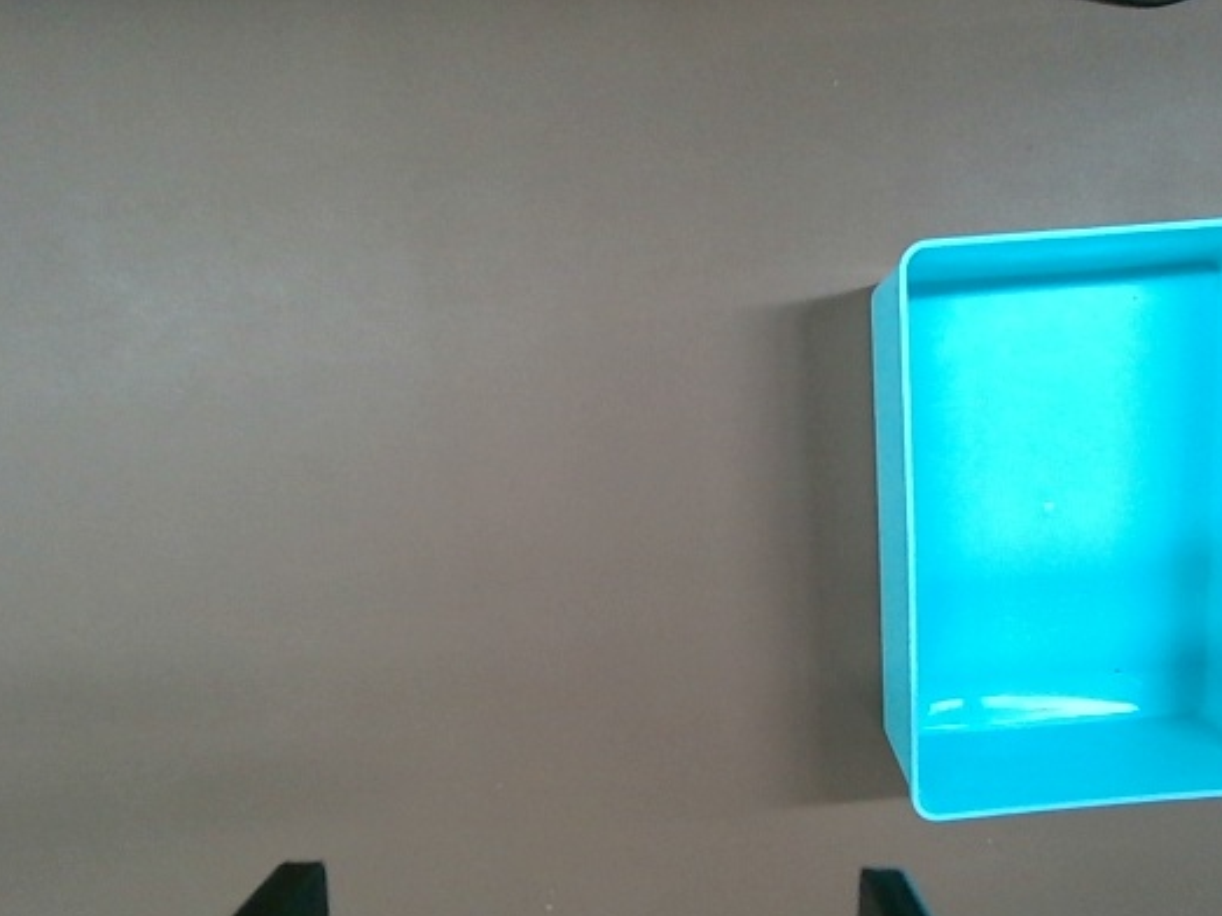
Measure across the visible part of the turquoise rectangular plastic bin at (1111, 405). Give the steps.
True size ≈ 32.5 cm
Edges: (1114, 228), (1131, 800)
Apparent size = √((1131 - 1114)² + (800 - 228)²) = 572 px
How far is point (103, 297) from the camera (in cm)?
56.1
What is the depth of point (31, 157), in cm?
54.5
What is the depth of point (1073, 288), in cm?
56.6
